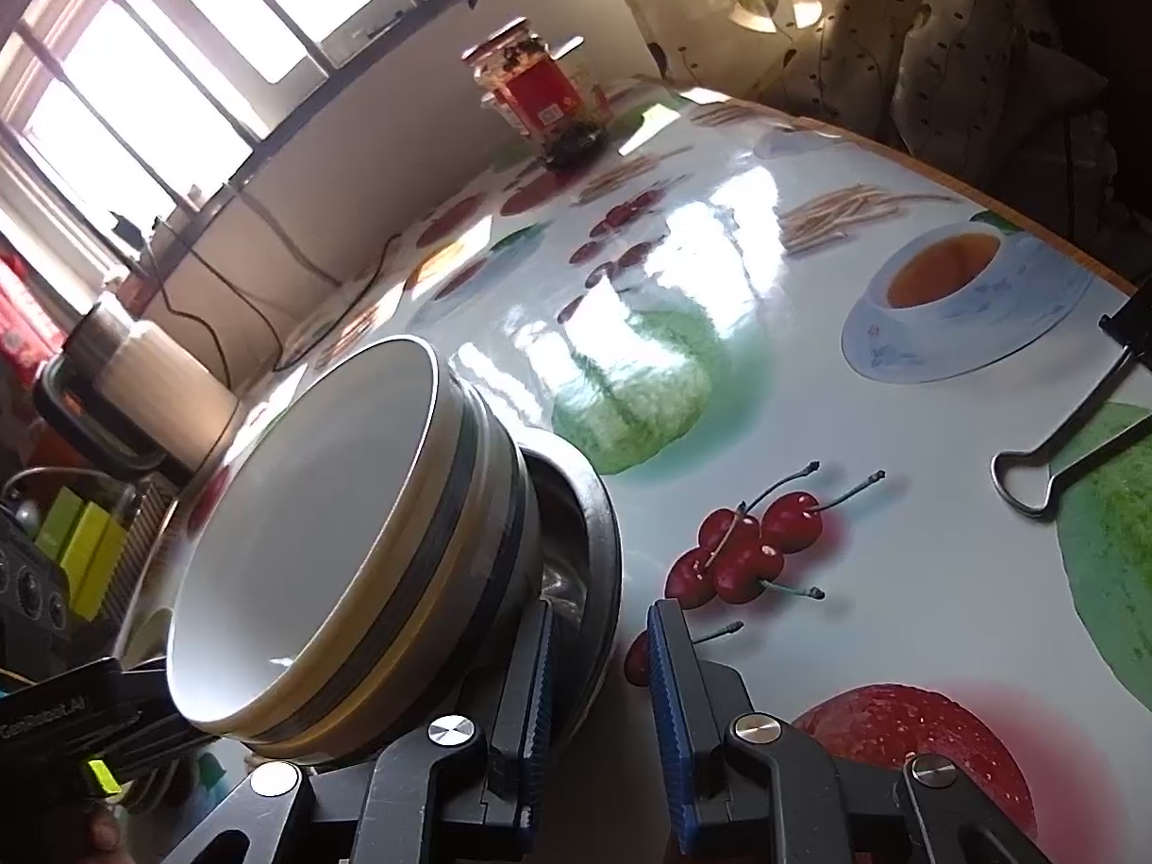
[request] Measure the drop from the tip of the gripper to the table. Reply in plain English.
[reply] The drop is 30 mm.
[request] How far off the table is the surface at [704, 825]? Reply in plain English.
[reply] It's 61 mm up.
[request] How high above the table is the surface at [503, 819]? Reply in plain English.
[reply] It's 74 mm up.
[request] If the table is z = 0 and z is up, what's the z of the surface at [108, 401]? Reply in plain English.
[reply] It's 151 mm up.
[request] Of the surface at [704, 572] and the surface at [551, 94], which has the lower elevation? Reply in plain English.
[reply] The surface at [704, 572] is lower.
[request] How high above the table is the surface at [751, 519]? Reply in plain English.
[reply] It's 0 mm up.
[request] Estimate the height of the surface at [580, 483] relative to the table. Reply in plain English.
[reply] Its height is 42 mm.
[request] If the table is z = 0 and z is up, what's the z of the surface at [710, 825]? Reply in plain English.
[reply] Its height is 60 mm.
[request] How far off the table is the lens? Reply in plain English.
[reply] It's 134 mm up.
